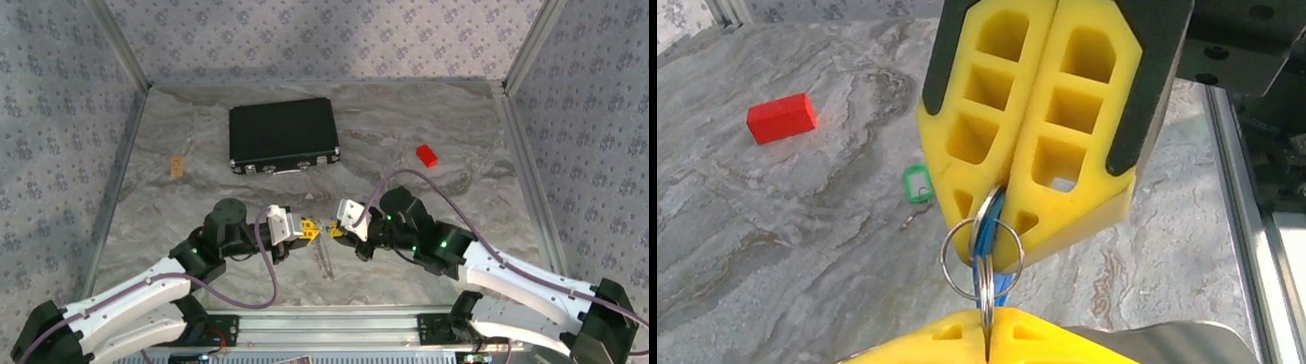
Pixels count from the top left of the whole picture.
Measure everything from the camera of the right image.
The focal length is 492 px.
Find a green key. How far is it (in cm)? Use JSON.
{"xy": [916, 183], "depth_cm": 41.4}
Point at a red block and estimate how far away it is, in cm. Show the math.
Position in the image: (781, 116)
Edge pixels: (749, 127), (813, 109)
Size in pixels = sqrt((813 - 749)^2 + (127 - 109)^2) = 66 px
Actual size ≈ 6.5 cm
Depth = focal length * actual size / size in pixels = 492 * 6.5 / 66 = 48.5 cm
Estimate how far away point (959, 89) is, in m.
0.11
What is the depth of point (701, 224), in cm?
41.8
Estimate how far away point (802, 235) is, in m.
0.39
